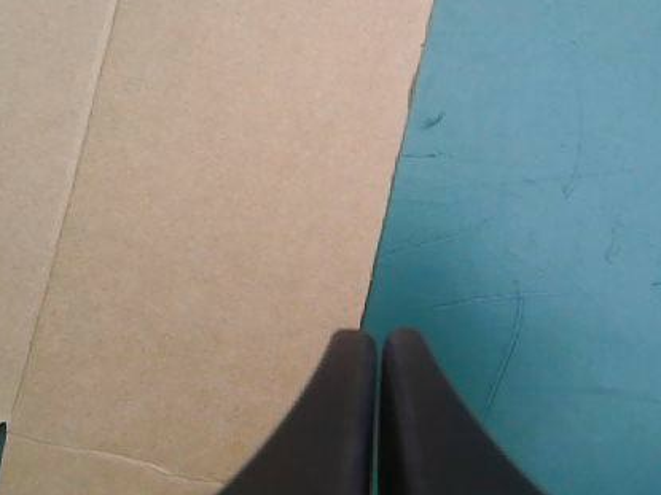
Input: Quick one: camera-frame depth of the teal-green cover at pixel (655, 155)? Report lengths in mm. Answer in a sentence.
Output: From the lens, the teal-green cover at pixel (655, 155) is about 235 millimeters away.
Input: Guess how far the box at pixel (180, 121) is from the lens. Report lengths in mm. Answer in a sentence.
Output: In camera coordinates, the box at pixel (180, 121) has a depth of 246 millimeters.
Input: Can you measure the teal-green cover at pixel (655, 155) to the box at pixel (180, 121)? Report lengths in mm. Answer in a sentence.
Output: distance from the teal-green cover at pixel (655, 155) to the box at pixel (180, 121) is roughly 146 millimeters
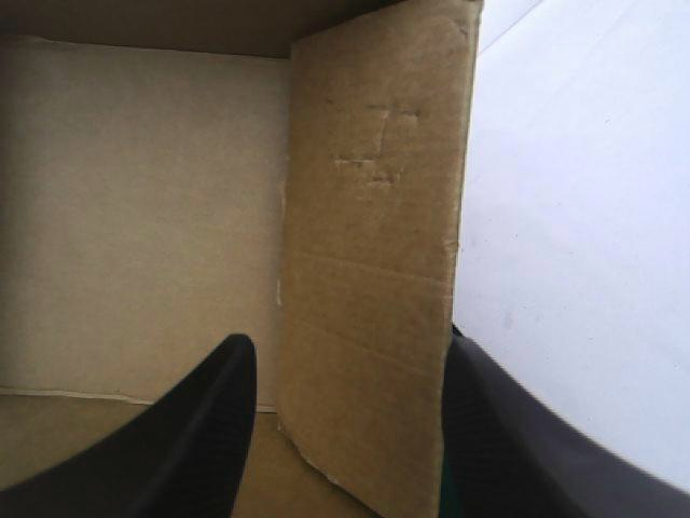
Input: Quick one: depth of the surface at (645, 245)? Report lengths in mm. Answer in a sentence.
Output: From the lens, the surface at (645, 245) is about 277 millimeters away.
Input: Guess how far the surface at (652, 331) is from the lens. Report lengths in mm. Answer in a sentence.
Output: In camera coordinates, the surface at (652, 331) has a depth of 276 millimeters.
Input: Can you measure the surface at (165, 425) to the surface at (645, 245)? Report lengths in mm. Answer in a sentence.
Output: distance from the surface at (165, 425) to the surface at (645, 245) is roughly 268 millimeters
